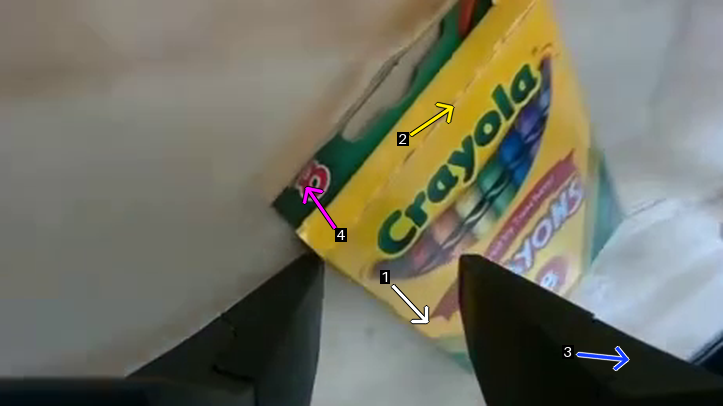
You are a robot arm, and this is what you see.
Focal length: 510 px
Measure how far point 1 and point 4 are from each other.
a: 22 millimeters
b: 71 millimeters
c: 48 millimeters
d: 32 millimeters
c
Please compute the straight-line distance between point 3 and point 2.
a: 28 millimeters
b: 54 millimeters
b
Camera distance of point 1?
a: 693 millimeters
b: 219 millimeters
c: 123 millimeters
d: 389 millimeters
c
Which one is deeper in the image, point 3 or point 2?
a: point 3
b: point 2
b
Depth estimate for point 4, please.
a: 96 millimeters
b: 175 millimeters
a
